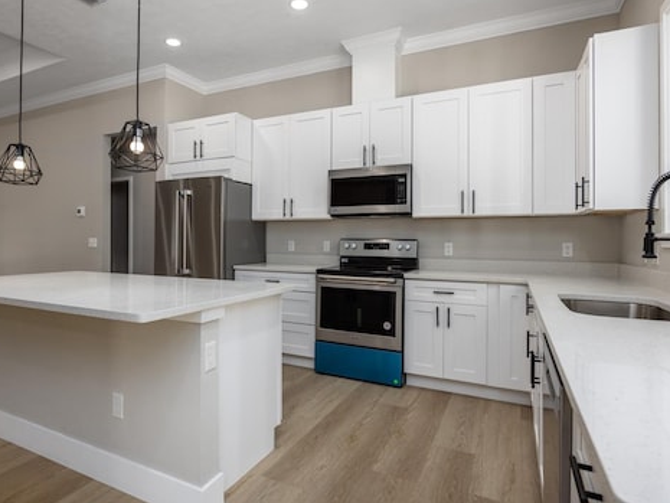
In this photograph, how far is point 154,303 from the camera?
5.19 feet

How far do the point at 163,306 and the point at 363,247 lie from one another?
8.38 ft

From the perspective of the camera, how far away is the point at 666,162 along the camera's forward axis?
225 centimetres

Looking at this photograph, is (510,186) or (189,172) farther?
(189,172)

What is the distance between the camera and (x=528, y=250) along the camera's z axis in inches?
139

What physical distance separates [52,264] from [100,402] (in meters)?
3.94

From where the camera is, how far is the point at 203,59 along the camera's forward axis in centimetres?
403

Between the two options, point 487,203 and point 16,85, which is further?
point 16,85

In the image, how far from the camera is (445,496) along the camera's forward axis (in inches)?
78.9

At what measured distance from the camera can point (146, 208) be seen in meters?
4.40

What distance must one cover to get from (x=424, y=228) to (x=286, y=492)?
2516 millimetres

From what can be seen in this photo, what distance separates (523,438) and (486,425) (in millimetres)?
225

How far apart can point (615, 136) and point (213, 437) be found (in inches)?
103

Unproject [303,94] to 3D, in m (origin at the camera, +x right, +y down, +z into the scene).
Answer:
(-0.35, -1.67, 4.26)

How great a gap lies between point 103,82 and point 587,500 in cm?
544

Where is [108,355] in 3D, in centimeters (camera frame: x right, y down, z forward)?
(-111, 51, 191)

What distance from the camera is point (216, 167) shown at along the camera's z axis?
394 centimetres

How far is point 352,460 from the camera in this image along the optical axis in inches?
88.9

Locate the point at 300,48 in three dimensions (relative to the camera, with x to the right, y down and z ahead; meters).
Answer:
(-0.35, -1.97, 3.87)

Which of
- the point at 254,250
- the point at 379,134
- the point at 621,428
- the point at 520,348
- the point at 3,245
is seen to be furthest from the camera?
the point at 3,245

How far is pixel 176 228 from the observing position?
154 inches

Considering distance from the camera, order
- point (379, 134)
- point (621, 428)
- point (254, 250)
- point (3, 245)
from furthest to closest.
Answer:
1. point (3, 245)
2. point (254, 250)
3. point (379, 134)
4. point (621, 428)

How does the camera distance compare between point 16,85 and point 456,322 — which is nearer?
point 456,322
